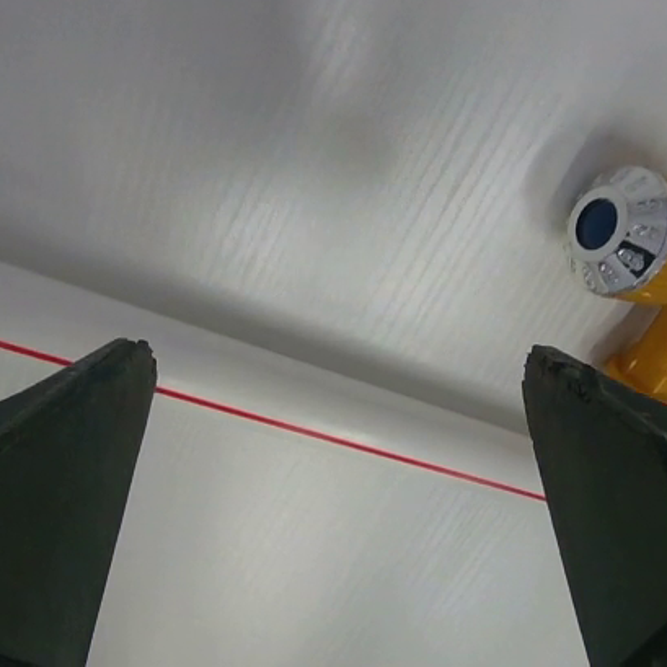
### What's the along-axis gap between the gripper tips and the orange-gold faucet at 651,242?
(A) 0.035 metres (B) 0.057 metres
(A) 0.035 metres

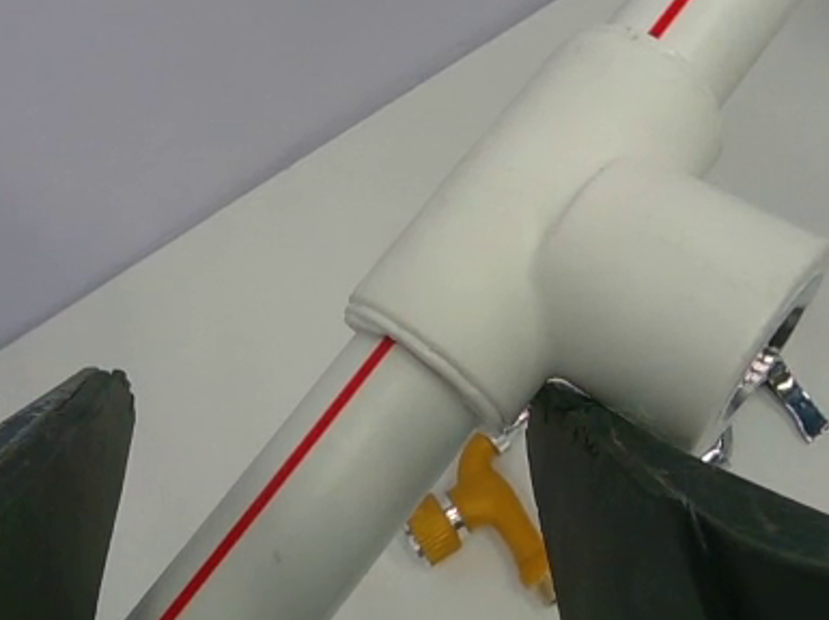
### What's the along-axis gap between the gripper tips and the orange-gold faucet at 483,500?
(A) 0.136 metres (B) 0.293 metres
(A) 0.136 metres

